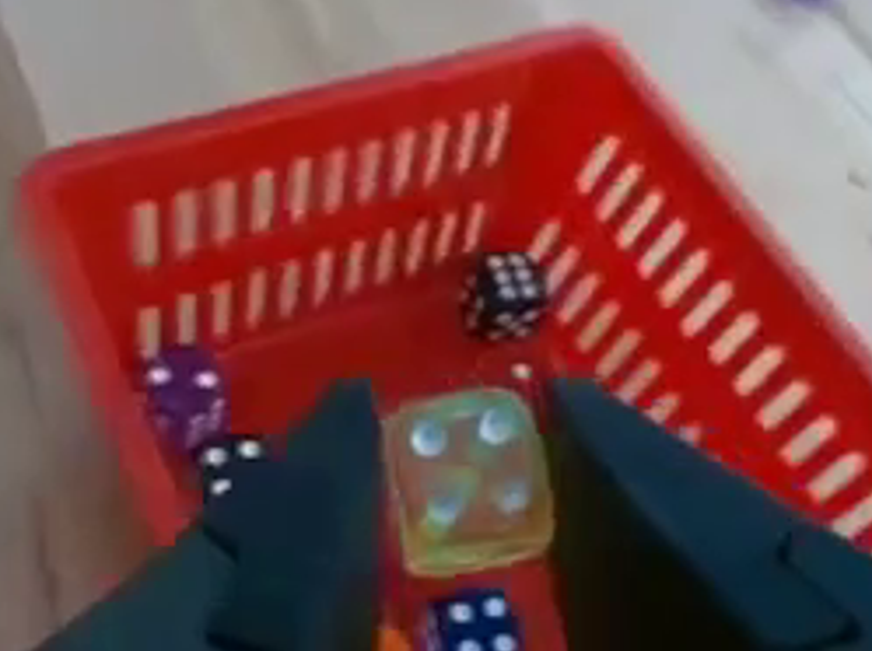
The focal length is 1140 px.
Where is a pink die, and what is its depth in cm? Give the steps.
Pixel: (183, 386)
Edge pixels: (174, 349), (196, 444)
Size in the image = √((196 − 174)² + (444 − 349)²) = 98 px
Physical size ≈ 1.7 cm
Distance from the camera = focal length × physical size ÷ size in the image = 1140 × 1.7 ÷ 98 = 19.8 cm
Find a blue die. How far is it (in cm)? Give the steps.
Pixel: (471, 631)
Edge pixels: (425, 648), (519, 632)
Size in the image = √((519 − 425)² + (648 − 632)²) = 95 px
Physical size ≈ 1.5 cm
Distance from the camera = focal length × physical size ÷ size in the image = 1140 × 1.5 ÷ 95 = 18.0 cm
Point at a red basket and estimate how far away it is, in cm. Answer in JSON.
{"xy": [260, 229], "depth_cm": 20.0}
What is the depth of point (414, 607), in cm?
19.3
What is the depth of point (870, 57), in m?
0.317
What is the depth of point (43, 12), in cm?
26.6
